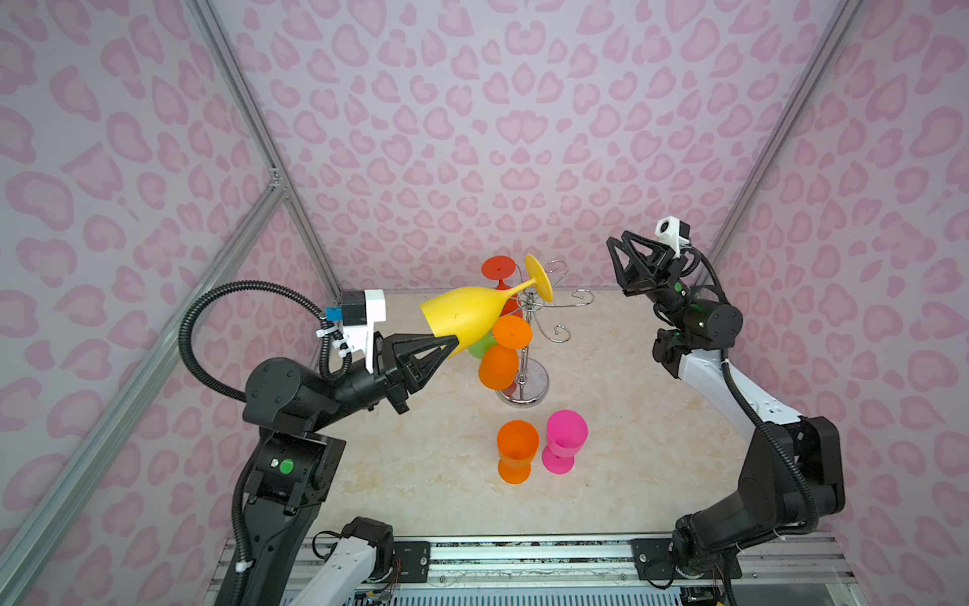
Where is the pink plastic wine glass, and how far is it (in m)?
(566, 430), 0.761 m
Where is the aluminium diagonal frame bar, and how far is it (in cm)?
(94, 435), 51.0 cm
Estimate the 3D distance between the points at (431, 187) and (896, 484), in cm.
113.5
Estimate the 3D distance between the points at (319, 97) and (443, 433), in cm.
81.3
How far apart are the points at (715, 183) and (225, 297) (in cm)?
108.7
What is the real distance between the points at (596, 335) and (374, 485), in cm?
70.5
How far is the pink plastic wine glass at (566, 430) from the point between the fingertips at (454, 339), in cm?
38.9
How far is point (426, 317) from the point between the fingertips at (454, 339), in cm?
4.5
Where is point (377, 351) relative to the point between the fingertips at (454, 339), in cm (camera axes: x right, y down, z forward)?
-9.0, 1.4, -3.0
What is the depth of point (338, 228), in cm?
108.1
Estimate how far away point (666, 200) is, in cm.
102.1
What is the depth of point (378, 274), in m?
1.215
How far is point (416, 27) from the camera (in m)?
0.742
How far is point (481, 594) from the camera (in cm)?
71.7
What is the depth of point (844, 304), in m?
0.757
